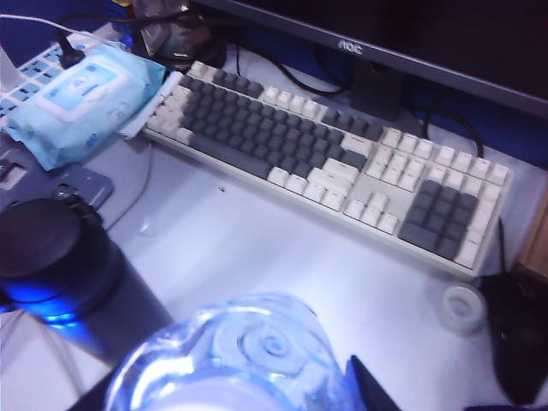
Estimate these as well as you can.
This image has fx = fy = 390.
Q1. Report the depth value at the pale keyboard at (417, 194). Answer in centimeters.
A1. 43.2

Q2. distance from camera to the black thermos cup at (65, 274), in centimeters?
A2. 21.1

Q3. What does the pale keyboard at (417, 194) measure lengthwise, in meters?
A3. 0.443

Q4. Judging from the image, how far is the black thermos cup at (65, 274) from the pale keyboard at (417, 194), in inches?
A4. 13.8

